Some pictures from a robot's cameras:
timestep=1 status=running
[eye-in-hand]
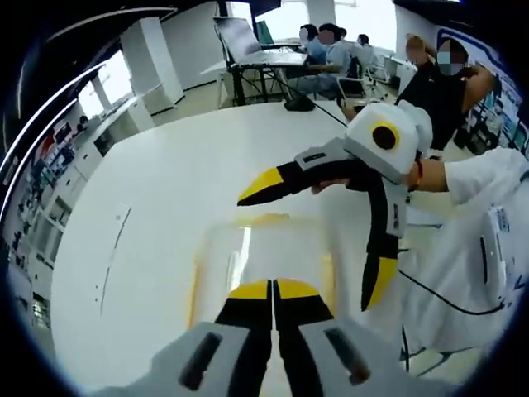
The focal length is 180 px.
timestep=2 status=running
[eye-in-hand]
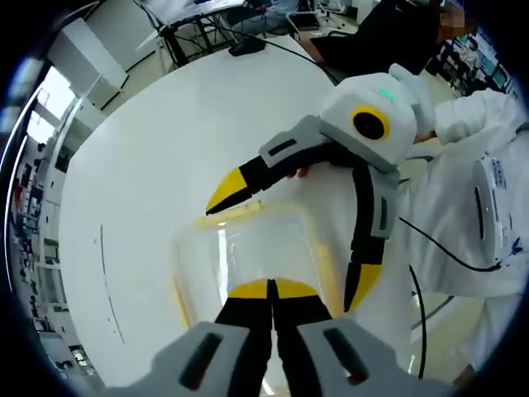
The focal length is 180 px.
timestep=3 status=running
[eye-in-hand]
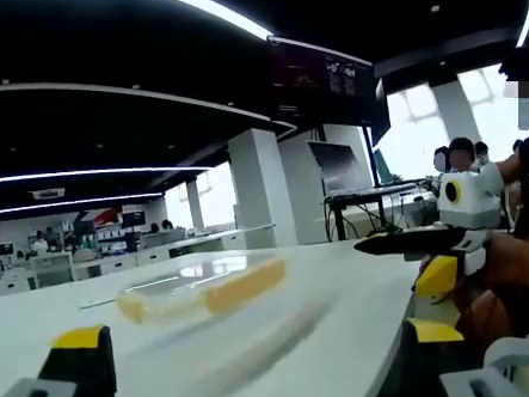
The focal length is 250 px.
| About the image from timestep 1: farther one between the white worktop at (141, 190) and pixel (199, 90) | pixel (199, 90) |
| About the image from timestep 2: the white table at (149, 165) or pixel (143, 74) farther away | pixel (143, 74) |
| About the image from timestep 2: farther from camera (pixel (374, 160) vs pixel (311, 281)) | pixel (311, 281) |
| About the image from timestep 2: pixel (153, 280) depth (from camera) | 21 cm |
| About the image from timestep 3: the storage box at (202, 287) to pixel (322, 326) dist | 14 cm |
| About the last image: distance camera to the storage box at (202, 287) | 20 cm |
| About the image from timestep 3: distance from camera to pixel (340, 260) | 55 cm |
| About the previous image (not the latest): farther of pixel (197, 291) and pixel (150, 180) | pixel (150, 180) |
